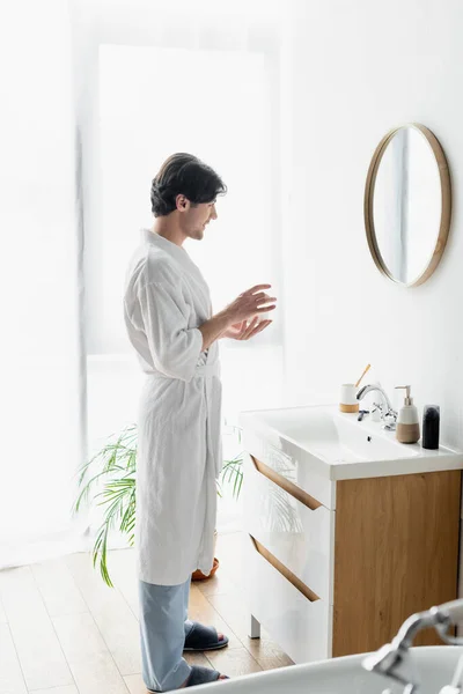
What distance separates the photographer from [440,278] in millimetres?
2525

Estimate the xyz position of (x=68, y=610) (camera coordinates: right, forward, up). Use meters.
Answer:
(-0.59, 3.23, -0.96)

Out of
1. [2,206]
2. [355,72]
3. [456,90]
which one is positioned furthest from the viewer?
[2,206]

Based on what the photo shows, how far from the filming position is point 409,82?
2654 mm

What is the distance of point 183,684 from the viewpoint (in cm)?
261

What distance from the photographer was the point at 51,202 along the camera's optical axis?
3.65m

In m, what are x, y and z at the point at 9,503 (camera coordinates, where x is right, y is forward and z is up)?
(-0.93, 3.72, -0.66)

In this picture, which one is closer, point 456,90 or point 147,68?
point 456,90

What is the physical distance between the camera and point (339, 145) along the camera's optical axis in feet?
10.4

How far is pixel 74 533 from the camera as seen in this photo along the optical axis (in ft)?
12.6

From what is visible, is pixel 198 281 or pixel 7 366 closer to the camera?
pixel 198 281

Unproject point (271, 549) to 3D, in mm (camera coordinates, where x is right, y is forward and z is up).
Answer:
(120, 2664, -612)

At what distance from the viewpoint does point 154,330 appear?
2.42 meters

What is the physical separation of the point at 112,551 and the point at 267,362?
42.6 inches

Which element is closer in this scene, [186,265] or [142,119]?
[186,265]

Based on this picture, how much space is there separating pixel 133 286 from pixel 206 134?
150 cm

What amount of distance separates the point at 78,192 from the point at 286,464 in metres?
1.72

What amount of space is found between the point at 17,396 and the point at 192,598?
110cm

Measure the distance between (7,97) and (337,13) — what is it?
4.40ft

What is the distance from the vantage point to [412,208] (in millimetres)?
2672

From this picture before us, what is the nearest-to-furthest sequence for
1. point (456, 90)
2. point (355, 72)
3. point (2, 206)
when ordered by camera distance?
point (456, 90) → point (355, 72) → point (2, 206)

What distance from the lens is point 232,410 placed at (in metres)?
4.00

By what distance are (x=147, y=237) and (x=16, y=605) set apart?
1.55 m
